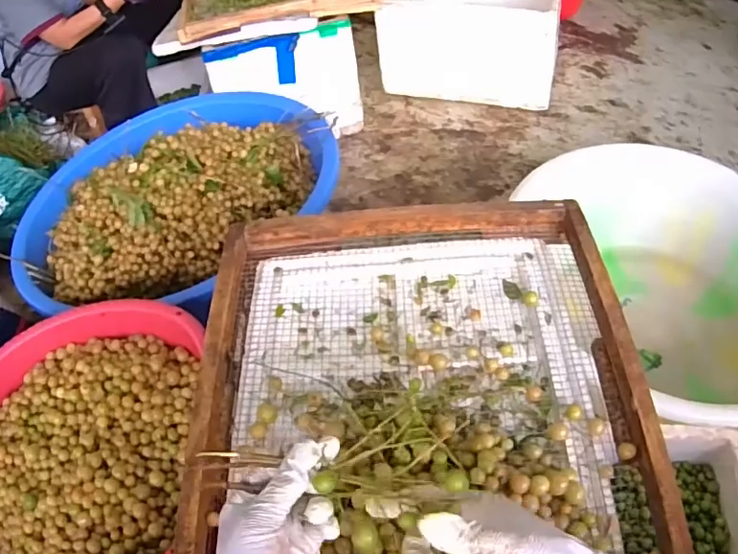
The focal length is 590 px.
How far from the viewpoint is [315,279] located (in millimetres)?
671

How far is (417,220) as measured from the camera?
687 mm

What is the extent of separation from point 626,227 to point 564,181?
0.14 metres

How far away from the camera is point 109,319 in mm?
747

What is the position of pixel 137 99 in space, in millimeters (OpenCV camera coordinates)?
(-498, -392, 1163)

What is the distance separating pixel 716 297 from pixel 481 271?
0.47 m

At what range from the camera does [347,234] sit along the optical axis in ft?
2.27

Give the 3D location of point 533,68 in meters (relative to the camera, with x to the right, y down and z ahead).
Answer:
(0.359, -0.468, 1.209)

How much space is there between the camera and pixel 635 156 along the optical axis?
94.3cm

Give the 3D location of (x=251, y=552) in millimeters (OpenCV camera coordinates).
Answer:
(-67, 153, 299)

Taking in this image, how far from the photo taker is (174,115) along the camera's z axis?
3.398 feet

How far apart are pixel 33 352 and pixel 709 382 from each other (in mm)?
1004

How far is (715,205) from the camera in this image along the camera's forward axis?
0.85m

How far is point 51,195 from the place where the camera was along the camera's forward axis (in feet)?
3.40

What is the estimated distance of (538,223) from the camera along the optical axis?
68.1 centimetres
